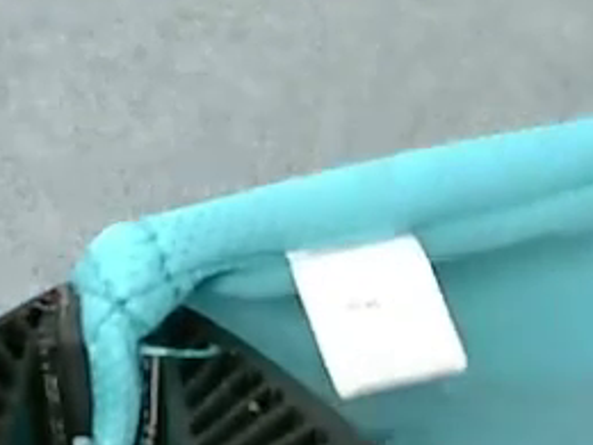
the white label, width
Roughly is fine. Tell me briefly.
Answer: I'd estimate 17 mm.
How far from the camera would you say the white label is? Roughly is fine. Tell me briefly.
Answer: The white label sits about 128 mm away.
